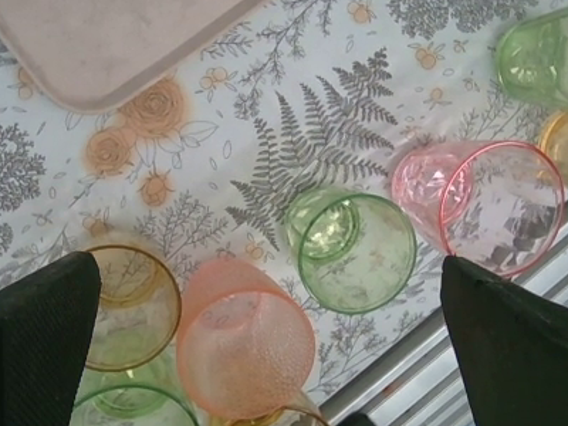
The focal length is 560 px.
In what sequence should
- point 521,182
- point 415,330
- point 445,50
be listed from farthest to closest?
point 415,330 → point 445,50 → point 521,182

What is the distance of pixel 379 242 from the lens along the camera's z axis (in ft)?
1.247

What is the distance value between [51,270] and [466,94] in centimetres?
35.3

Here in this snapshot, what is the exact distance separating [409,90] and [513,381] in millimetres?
318

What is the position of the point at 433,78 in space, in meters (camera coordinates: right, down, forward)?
(0.107, -0.097, 0.400)

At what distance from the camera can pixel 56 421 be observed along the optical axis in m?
0.120

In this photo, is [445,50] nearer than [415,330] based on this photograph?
Yes

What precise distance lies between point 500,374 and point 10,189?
1.062 feet

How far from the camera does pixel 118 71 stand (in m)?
0.344

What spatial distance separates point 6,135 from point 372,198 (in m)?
0.230

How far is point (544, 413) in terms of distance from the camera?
0.094 meters

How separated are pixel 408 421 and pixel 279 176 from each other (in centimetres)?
23.2

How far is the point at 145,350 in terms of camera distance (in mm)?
319

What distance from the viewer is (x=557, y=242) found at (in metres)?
0.458

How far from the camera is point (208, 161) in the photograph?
37.4cm

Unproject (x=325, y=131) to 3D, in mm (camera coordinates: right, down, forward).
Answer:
(29, -57, 389)

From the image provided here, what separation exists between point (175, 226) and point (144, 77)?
10.1 centimetres

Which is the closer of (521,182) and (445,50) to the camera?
(521,182)

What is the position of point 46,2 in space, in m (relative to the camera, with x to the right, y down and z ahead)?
(-0.144, -0.128, 0.326)

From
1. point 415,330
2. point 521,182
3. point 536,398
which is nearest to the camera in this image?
point 536,398

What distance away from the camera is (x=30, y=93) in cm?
33.7

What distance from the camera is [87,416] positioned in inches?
11.88

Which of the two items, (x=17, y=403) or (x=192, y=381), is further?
(x=192, y=381)
